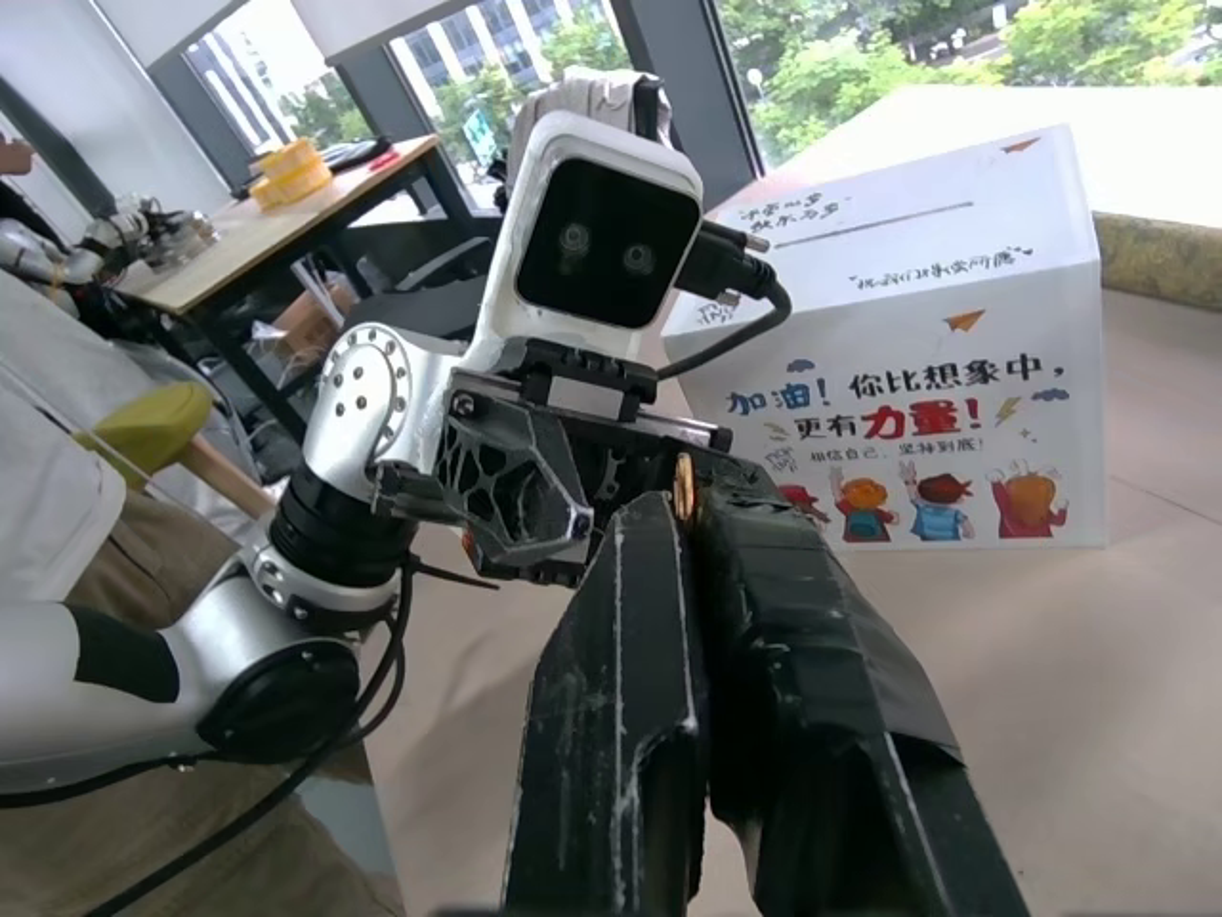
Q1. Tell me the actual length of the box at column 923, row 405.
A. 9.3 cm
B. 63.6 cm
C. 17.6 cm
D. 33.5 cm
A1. C. 17.6 cm

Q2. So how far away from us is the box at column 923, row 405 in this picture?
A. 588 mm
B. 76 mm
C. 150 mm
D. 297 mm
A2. D. 297 mm

